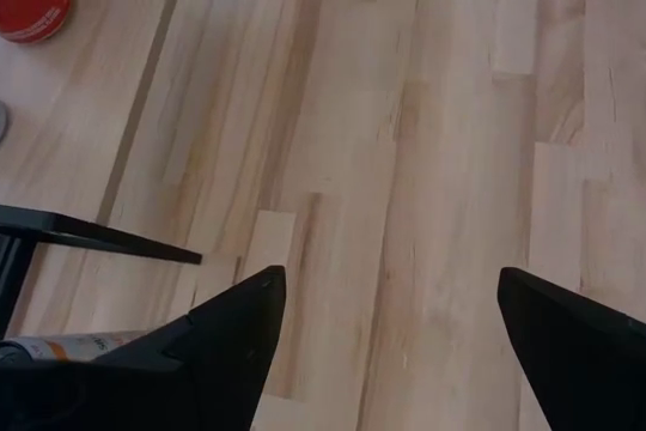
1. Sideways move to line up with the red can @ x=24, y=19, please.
left 0.261 metres
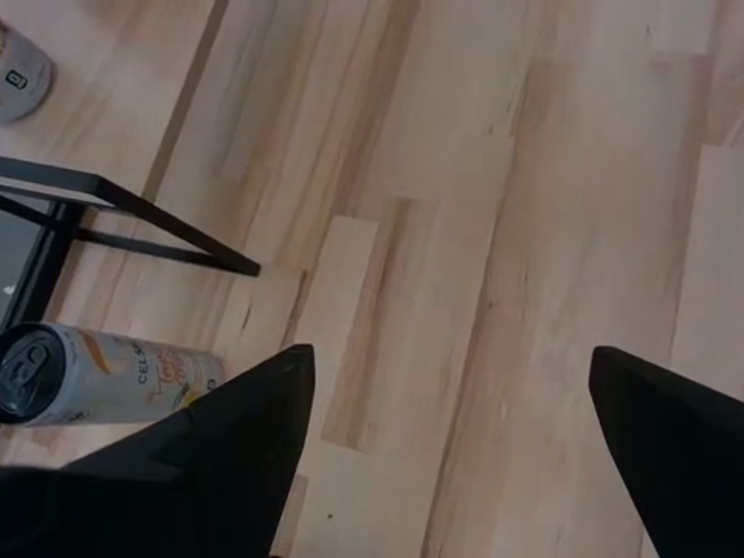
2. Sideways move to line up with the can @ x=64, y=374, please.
left 0.194 metres
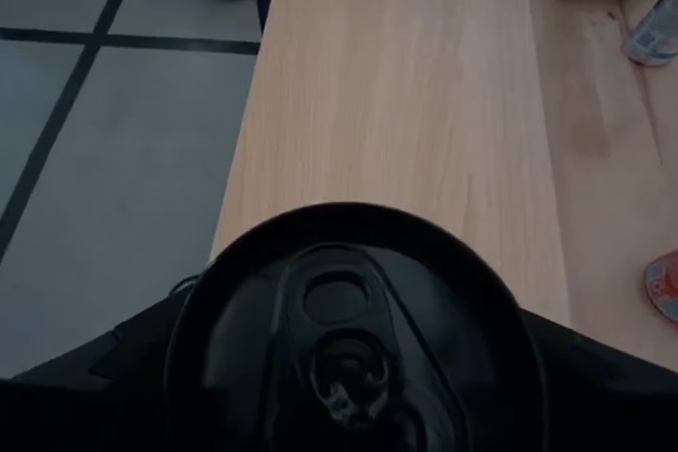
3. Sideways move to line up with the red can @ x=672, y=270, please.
right 0.292 metres
